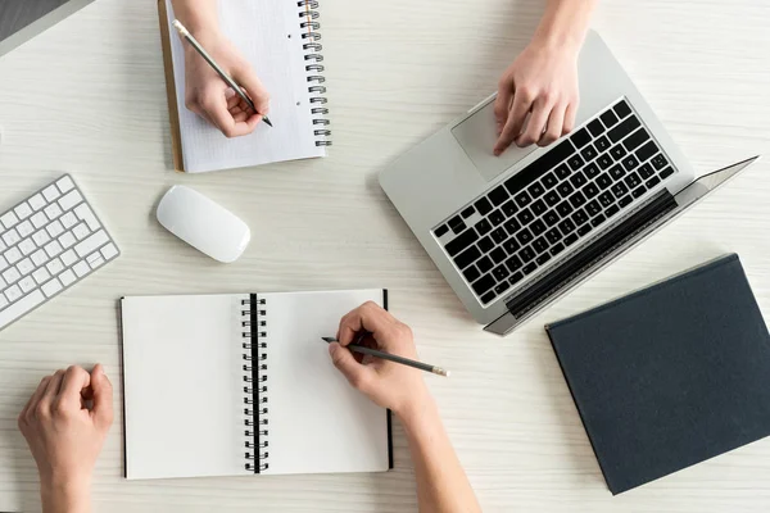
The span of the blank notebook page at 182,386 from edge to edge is 13.2 centimeters.
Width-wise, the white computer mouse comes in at 5.4 centimeters.
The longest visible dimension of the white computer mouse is 10.8 centimeters.
